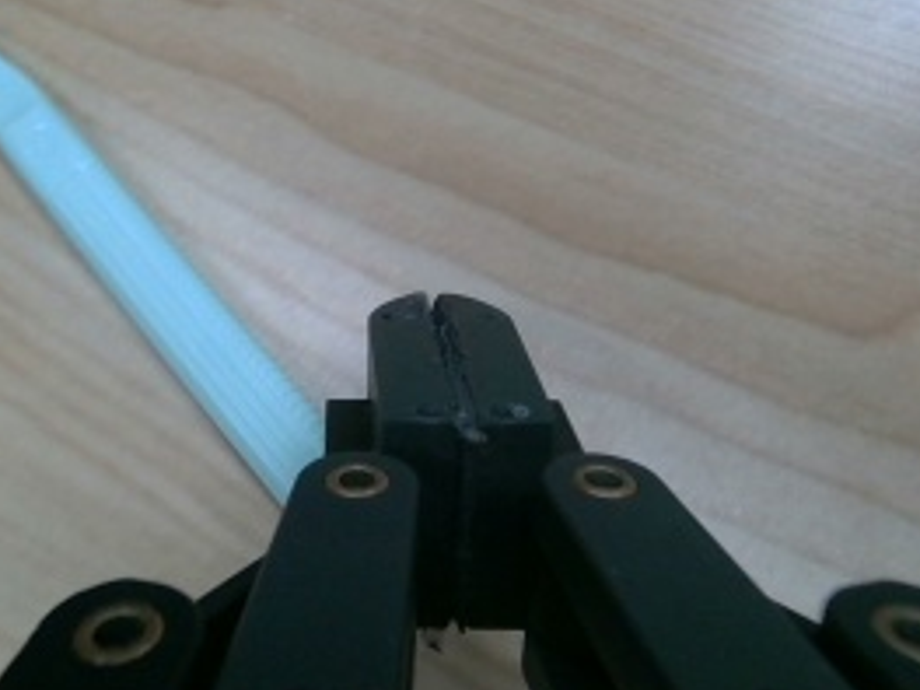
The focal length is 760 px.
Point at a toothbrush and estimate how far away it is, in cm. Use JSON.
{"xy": [243, 390], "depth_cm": 11.5}
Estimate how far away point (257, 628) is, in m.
0.05
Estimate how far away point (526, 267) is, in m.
0.12
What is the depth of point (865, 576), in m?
0.10
